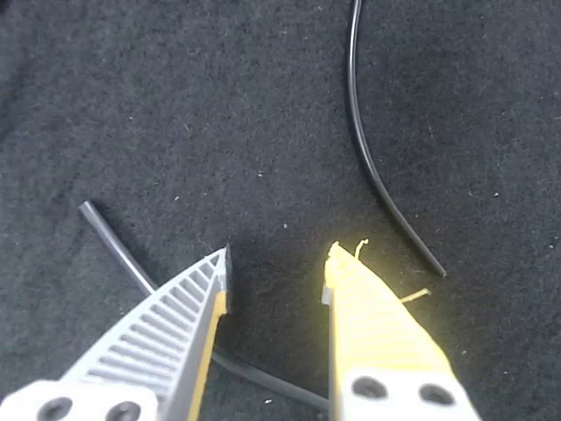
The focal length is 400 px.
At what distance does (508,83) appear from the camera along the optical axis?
0.154m

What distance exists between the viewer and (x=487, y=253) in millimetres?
149

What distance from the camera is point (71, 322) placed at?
12.5 cm

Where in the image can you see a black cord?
(376, 174)

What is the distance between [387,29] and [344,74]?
2.4 centimetres

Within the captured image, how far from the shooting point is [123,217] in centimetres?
12.8

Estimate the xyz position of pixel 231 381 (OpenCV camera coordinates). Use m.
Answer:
(-0.013, 0.058, 0.131)

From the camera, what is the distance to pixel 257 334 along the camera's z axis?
134 millimetres

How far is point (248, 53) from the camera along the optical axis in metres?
0.136

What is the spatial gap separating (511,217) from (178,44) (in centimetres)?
13.6

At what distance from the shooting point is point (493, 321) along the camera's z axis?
0.149m

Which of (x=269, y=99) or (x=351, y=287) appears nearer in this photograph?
(x=351, y=287)

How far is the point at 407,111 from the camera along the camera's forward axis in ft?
0.478

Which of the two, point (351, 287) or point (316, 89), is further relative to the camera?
point (316, 89)

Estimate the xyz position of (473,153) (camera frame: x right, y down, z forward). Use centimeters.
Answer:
(7.6, -2.0, 15.0)

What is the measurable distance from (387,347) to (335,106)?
0.085 meters

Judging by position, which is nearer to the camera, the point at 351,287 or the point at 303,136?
the point at 351,287

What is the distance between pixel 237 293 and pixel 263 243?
0.019m
